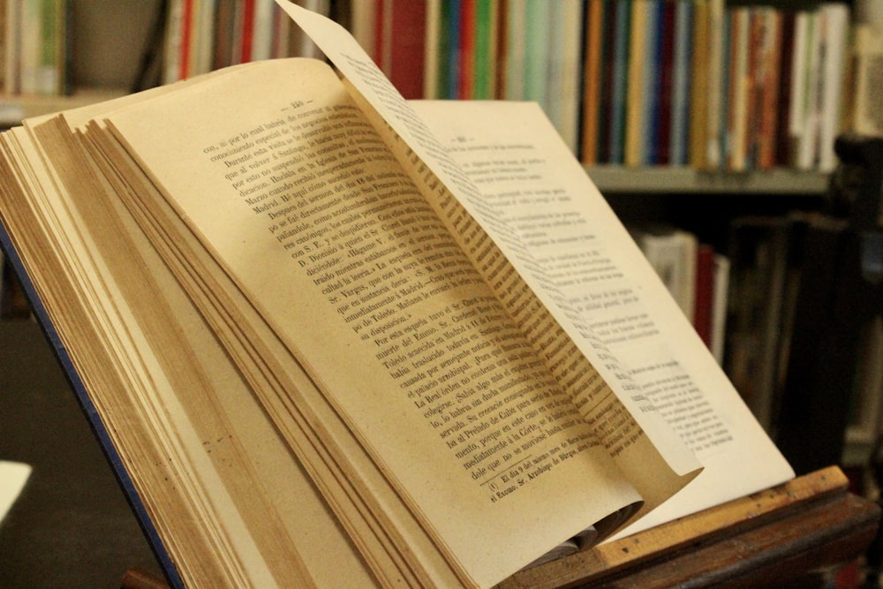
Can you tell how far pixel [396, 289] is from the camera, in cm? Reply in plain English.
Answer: In this image, the depth of pixel [396, 289] is roughly 50.0 centimeters.
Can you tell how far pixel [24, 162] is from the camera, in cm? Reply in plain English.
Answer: In this image, the depth of pixel [24, 162] is roughly 49.4 centimeters.
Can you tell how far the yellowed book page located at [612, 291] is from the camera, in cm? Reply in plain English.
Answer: In this image, the depth of the yellowed book page located at [612, 291] is roughly 57.7 centimeters.
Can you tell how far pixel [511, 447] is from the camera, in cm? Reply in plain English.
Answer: In this image, the depth of pixel [511, 447] is roughly 48.9 centimeters.
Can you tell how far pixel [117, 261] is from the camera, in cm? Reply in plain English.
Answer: In this image, the depth of pixel [117, 261] is roughly 48.7 centimeters.
